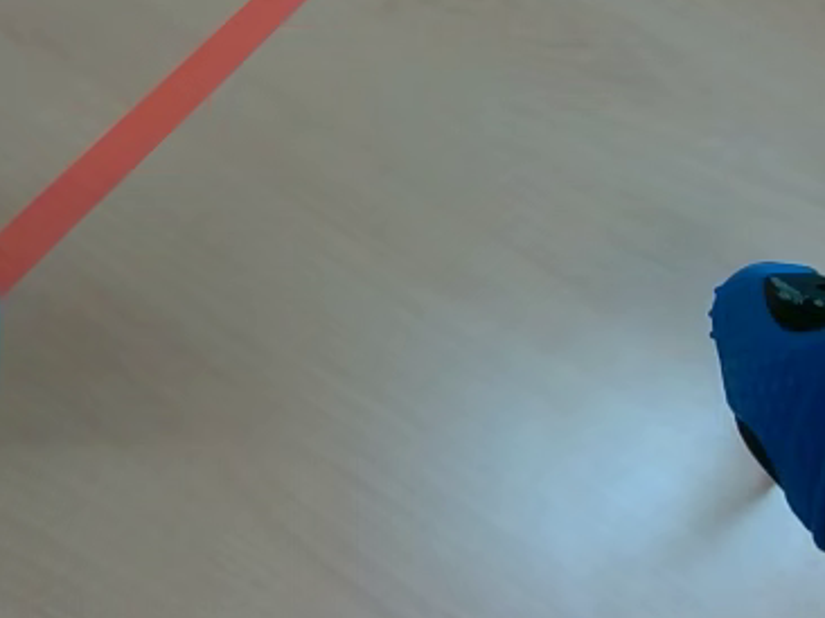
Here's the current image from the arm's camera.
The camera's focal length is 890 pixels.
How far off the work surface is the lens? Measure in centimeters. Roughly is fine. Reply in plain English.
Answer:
The camera is at 30 cm.
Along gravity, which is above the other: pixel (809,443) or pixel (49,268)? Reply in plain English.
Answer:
Pixel (809,443) is higher.
